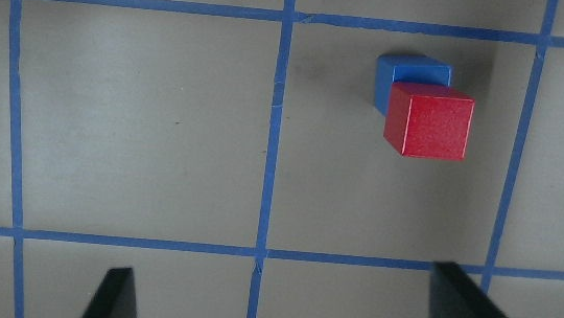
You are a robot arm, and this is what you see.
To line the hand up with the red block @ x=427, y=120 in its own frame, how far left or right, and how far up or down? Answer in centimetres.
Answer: To center the red block @ x=427, y=120 on the tool axis, the gripper moves 12.5 cm to the right and 2.0 cm up.
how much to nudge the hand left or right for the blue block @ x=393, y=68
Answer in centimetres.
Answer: The left-right offset of the blue block @ x=393, y=68 with respect to the end effector is 11.1 cm to the right.
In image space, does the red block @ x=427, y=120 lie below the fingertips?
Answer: No.
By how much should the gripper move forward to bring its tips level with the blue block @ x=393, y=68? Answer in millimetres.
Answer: In the gripper's forward direction, the gap from the tips to the blue block @ x=393, y=68 measures 250 mm.
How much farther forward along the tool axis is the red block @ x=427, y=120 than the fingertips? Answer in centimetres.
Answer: The fingertips would come level with the red block @ x=427, y=120 after a forward move of 20.5 cm.
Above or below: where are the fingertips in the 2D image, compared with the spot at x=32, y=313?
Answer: In the 2D image, the fingertips are above the spot at x=32, y=313.
